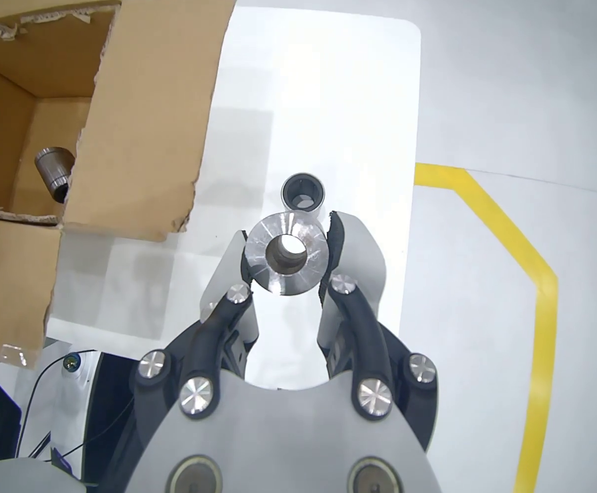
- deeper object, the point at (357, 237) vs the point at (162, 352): The point at (357, 237).
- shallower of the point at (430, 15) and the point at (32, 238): The point at (32, 238).
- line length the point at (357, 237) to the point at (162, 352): 8.3 cm.
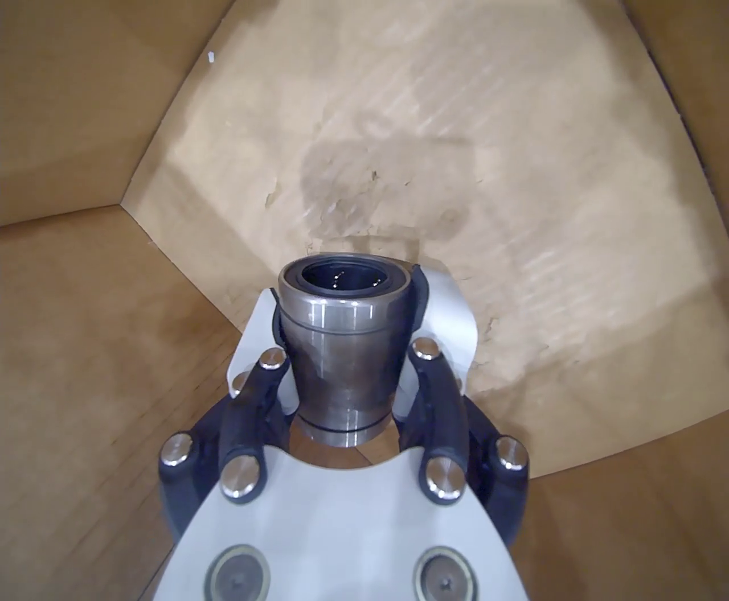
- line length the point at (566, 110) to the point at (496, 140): 2.4 cm.
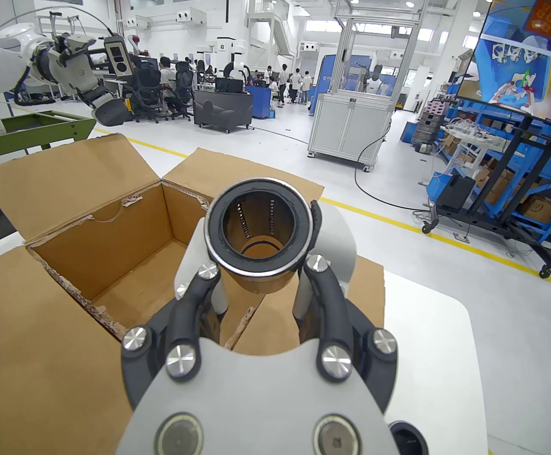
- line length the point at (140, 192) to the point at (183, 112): 451.5 cm.
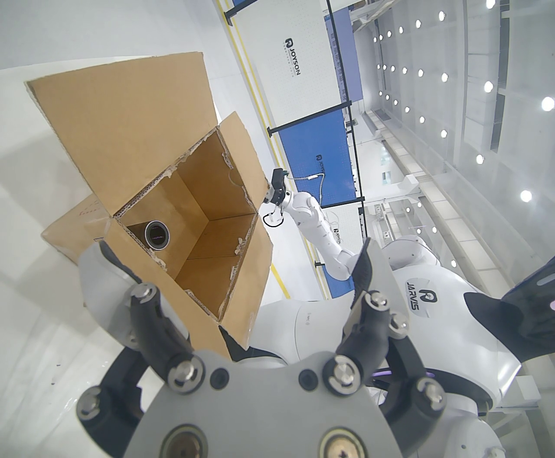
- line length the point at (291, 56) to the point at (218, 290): 290.9 cm.
